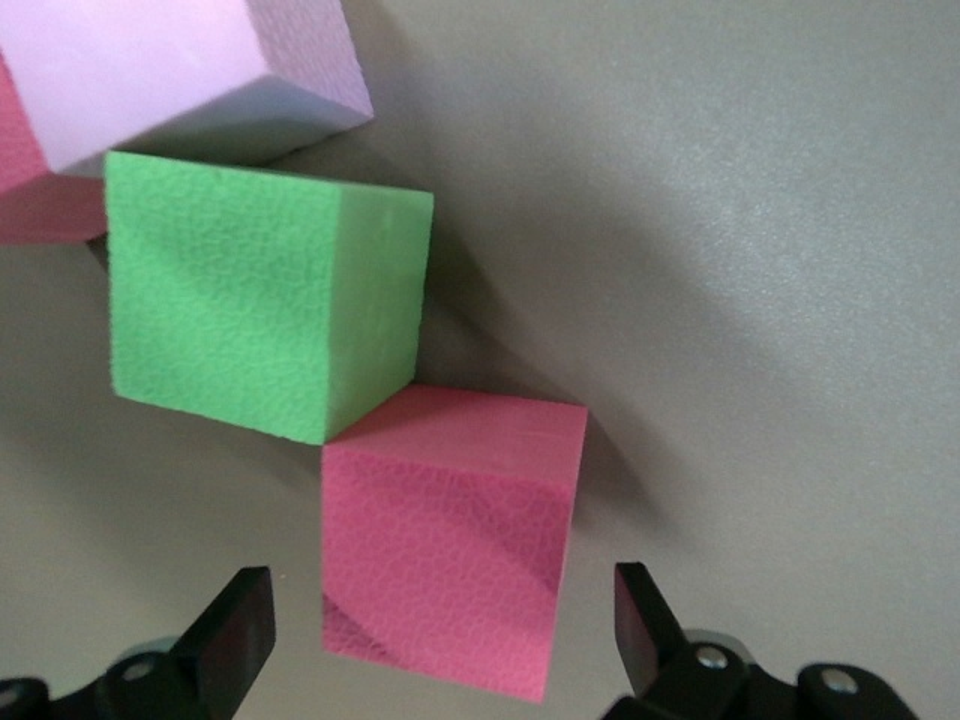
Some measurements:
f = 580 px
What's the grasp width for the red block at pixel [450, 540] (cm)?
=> 5.7 cm wide.
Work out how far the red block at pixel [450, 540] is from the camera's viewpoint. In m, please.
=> The depth is 0.132 m.
